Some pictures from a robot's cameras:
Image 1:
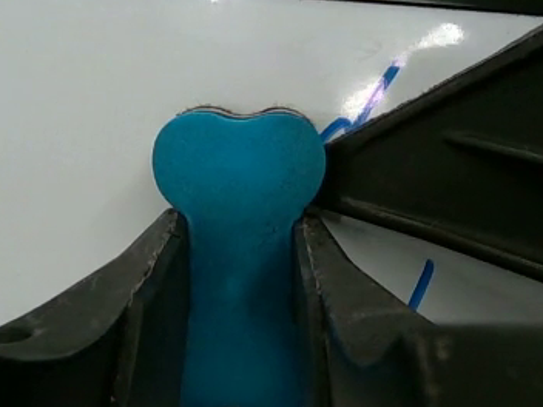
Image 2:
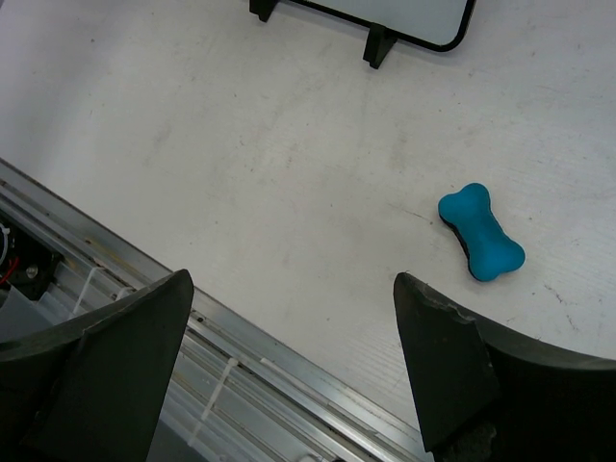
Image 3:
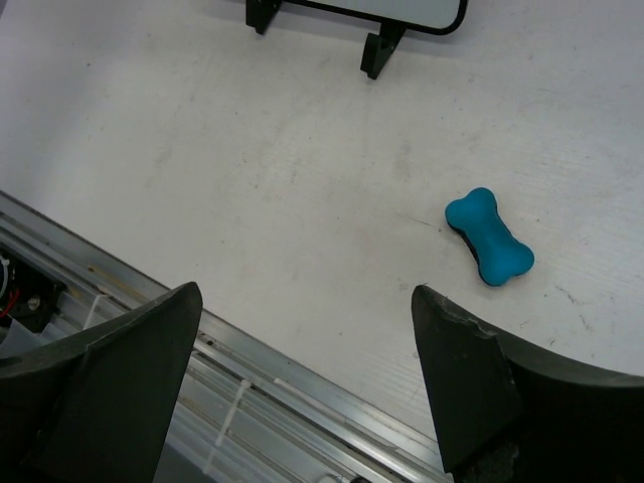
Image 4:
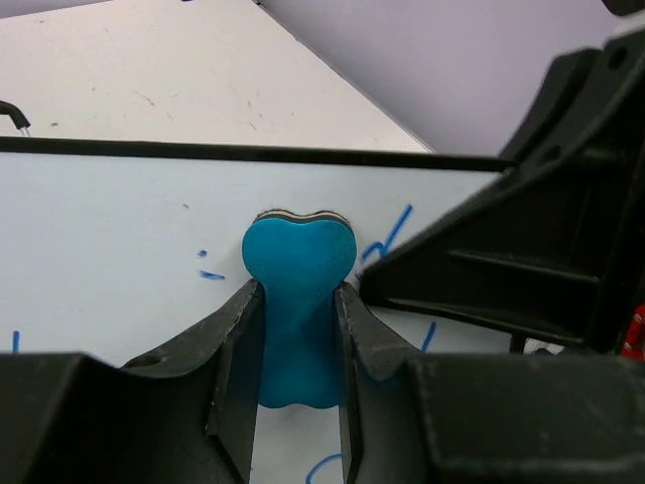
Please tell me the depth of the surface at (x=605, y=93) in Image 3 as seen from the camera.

29.4 cm

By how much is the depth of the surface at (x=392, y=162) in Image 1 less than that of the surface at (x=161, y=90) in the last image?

38.1 cm

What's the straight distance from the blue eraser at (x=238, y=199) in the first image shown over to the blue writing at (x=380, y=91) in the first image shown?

4.2 cm

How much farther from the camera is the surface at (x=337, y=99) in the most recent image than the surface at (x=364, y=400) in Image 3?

25.4 cm

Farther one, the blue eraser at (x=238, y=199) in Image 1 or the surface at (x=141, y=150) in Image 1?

The surface at (x=141, y=150) in Image 1

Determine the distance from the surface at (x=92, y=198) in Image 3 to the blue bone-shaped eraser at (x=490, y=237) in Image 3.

45.9 cm

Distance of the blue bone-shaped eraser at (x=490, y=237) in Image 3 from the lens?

29.0 cm

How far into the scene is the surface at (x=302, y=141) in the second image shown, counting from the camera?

37.0 cm

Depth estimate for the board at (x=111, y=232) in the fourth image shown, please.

14.8 cm

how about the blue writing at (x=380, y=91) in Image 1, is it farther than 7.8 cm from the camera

Yes

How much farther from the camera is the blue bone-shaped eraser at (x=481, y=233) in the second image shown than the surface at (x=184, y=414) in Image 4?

21.8 cm

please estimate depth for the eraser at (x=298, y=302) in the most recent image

13.5 cm

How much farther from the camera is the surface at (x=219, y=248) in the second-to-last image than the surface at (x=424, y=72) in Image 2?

7.1 cm

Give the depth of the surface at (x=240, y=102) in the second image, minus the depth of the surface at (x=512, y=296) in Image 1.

25.6 cm

